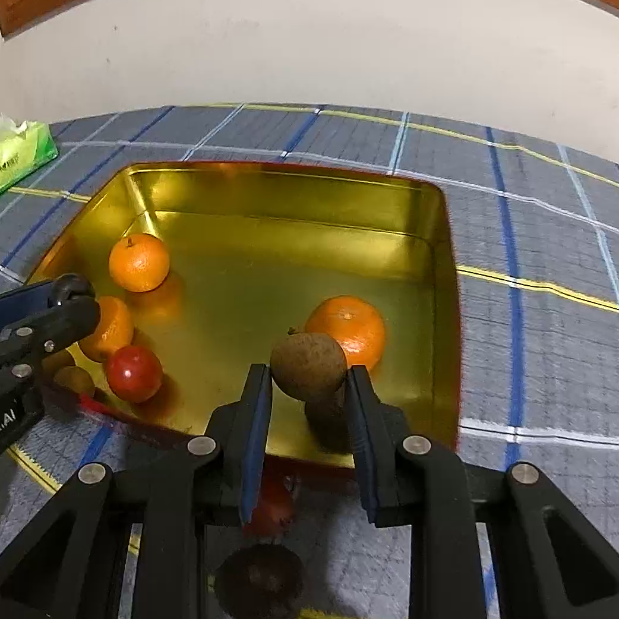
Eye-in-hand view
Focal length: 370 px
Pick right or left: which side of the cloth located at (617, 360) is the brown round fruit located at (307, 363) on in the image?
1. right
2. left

2

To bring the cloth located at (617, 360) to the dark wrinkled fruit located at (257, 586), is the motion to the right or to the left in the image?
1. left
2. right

1

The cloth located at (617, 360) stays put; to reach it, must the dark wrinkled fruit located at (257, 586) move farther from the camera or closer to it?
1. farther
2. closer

1

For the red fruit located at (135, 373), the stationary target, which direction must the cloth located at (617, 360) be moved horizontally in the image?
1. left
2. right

1

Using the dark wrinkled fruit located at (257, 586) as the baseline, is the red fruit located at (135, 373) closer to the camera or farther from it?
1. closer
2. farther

2

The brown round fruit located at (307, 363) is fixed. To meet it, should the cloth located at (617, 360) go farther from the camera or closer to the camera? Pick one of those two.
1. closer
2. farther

1

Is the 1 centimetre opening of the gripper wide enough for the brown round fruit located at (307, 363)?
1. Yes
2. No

2

